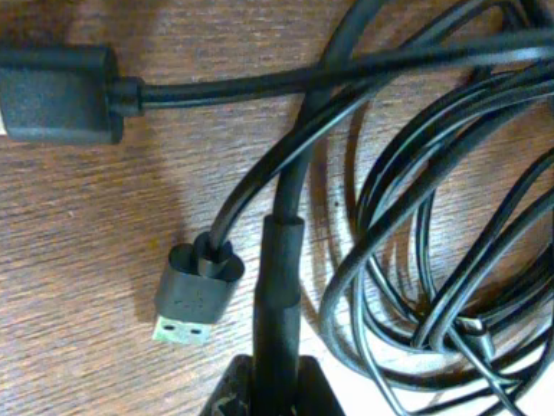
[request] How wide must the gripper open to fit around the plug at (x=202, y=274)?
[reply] Probably around 15 millimeters.
